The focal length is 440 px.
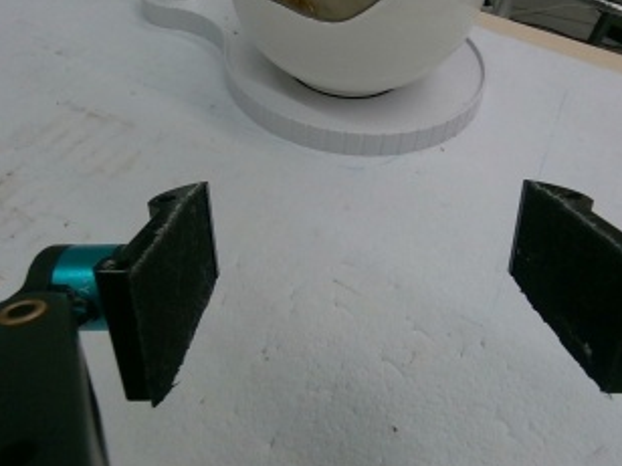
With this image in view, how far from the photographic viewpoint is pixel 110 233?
201 mm

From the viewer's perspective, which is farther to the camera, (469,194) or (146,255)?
(469,194)

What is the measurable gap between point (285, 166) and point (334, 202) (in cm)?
3.5

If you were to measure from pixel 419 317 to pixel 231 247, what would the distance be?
0.088 m

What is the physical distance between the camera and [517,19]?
172.0 cm

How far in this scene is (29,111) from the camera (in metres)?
0.251

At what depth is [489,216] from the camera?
21.8 cm

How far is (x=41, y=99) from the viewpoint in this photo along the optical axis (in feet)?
0.848

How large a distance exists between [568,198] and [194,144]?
0.633ft

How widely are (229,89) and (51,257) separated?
0.204 m

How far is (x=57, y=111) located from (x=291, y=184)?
14.3cm

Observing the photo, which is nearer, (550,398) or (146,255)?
(146,255)

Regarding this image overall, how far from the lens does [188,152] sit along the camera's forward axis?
0.236 m

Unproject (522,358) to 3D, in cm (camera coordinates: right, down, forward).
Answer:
(8.4, 5.0, 17.1)

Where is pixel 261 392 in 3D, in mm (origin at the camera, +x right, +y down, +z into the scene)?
(-18, 58, 160)

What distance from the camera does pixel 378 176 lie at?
9.16 inches

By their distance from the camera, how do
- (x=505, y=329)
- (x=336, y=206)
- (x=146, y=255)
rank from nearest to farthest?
1. (x=146, y=255)
2. (x=505, y=329)
3. (x=336, y=206)

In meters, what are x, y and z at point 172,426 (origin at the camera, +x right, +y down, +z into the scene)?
(-0.048, 0.067, 0.152)

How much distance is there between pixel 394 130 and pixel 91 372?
0.596 feet

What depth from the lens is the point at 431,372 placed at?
167mm

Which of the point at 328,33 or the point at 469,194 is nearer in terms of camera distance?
the point at 328,33

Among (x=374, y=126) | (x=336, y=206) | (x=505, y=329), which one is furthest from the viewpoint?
(x=374, y=126)

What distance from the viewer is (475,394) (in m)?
0.162
